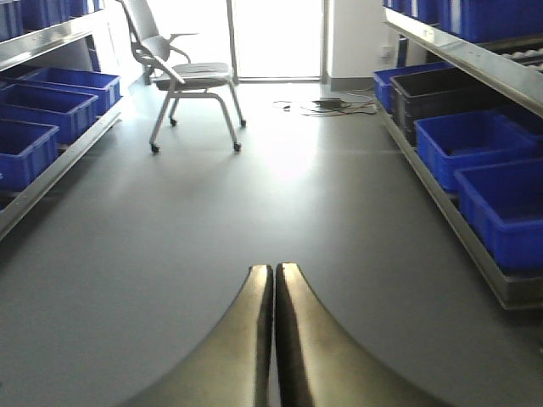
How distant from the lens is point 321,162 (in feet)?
7.93

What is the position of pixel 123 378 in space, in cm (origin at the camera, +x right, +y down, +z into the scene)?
(-41.9, 52.9, 119.6)

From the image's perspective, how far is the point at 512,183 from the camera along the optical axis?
1.45m

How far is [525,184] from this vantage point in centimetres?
144.8

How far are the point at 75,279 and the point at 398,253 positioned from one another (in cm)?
123.6

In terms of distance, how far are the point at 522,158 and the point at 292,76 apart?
276.3 centimetres

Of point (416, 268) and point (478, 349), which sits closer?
point (478, 349)

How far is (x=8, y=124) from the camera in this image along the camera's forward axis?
195.9cm

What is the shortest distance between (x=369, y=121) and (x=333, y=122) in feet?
0.83

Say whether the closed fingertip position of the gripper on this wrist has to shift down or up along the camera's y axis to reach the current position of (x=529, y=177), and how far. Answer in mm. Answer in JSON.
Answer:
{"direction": "up", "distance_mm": 76}

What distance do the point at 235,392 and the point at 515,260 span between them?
4.354 ft

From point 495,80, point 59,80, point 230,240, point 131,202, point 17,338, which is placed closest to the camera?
point 495,80

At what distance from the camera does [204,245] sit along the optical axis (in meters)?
1.76

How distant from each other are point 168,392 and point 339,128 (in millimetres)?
2888

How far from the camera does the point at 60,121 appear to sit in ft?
7.02

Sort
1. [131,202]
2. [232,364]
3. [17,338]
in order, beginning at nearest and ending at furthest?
1. [232,364]
2. [17,338]
3. [131,202]

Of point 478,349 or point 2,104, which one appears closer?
point 478,349

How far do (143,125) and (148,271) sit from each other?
1733 millimetres

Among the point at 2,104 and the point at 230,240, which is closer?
the point at 230,240

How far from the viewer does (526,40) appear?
132.2 cm

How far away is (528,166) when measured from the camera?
4.660 feet

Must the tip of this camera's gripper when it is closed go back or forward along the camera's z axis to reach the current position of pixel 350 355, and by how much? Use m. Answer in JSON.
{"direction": "back", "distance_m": 0.047}

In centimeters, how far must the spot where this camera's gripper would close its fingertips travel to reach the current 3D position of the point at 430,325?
136.1

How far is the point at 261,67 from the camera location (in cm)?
402.0

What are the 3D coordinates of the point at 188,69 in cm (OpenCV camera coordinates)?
(-54.0, -79.1, 273.3)

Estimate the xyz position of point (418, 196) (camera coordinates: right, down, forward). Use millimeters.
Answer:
(703, 25, 2034)

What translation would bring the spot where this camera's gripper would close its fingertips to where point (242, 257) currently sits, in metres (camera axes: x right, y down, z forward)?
(-0.120, 0.235, 1.557)
